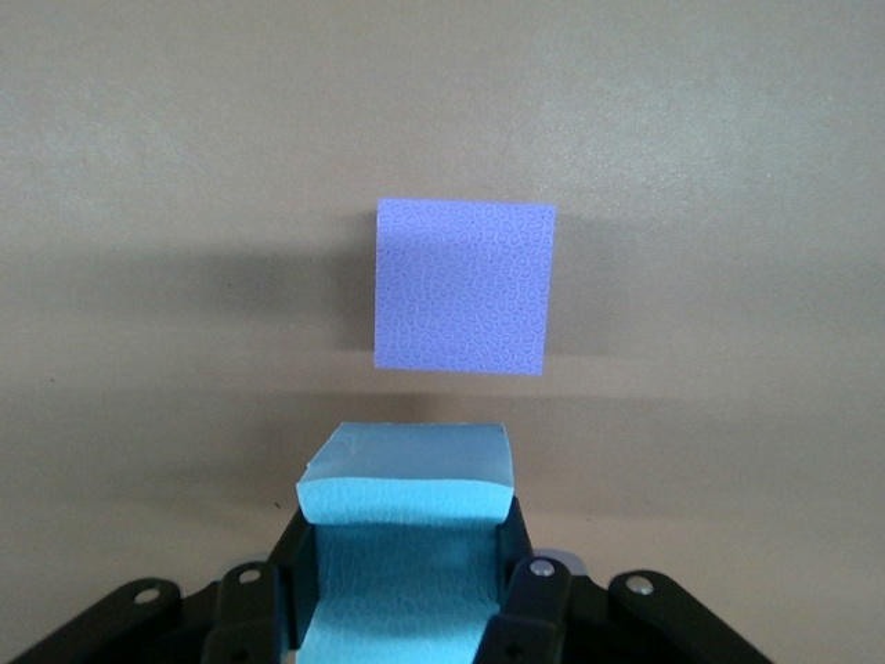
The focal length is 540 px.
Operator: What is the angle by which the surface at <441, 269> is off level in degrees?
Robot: 5
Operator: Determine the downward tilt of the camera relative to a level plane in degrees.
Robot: 77
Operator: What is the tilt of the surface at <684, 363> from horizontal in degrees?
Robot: 0
